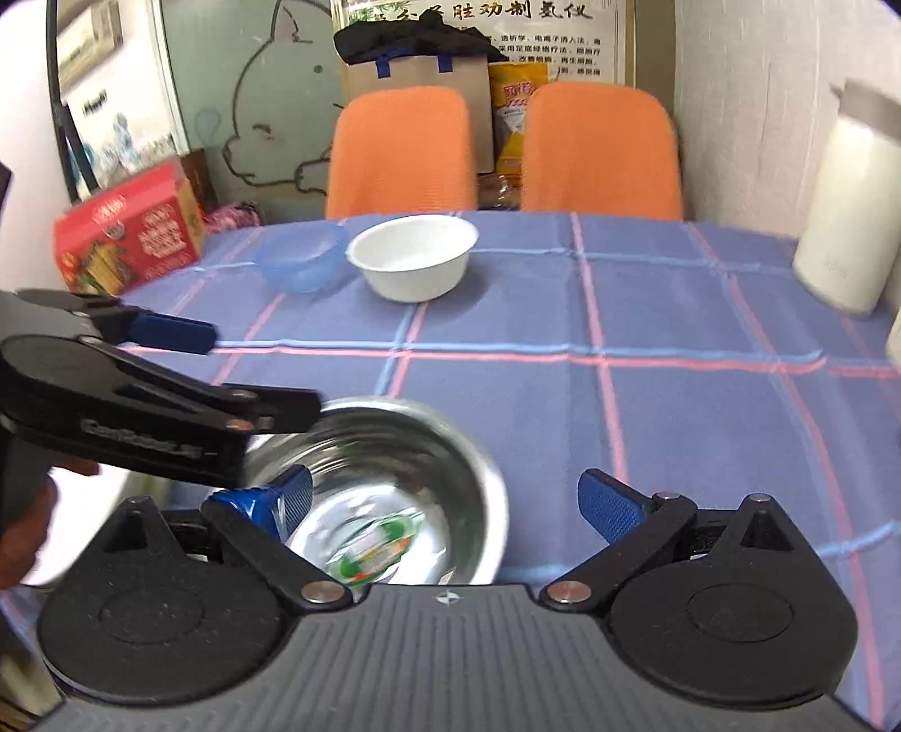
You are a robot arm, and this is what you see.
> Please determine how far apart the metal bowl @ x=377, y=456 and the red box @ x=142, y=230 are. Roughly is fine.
20 inches
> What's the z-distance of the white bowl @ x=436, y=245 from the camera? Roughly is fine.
16 inches
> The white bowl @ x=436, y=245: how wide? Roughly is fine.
4 inches
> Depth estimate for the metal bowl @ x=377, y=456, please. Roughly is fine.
9 inches
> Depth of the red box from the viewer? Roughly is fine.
17 inches
